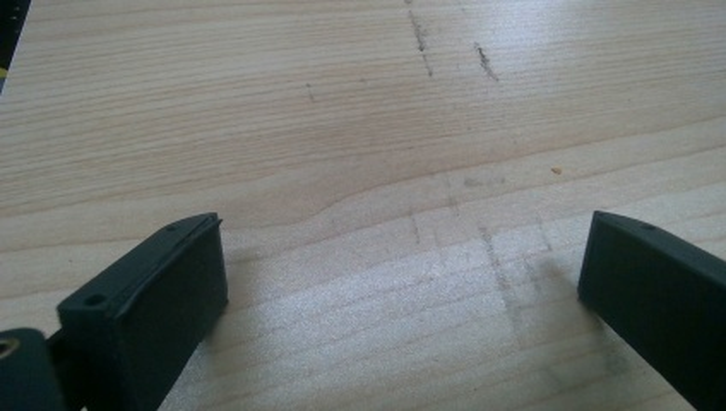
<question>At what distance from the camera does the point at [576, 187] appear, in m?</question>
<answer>That's 0.11 meters.</answer>
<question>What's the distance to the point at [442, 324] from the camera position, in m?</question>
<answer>Its depth is about 0.09 meters.</answer>
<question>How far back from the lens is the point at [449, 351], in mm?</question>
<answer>About 90 millimeters from the camera.</answer>
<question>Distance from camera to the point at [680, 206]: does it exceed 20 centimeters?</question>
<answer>no</answer>
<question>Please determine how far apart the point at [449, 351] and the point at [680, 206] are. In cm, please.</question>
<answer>I'd say 8 centimeters.</answer>
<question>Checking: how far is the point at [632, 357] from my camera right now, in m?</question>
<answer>Depth: 0.09 meters.</answer>
